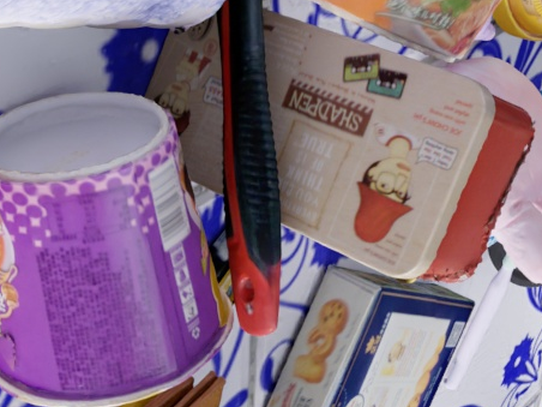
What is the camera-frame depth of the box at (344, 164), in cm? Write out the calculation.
Edges: (155, 63), (500, 211)
Physical size across the view ≈ 17.0 cm
Size in the image = √((500 - 155)² + (211 - 63)²) = 375 px
Focal length ≈ 1100 px
Depth = focal length × physical size / size in the image = 1100 × 17.0 / 375 = 49.9 cm
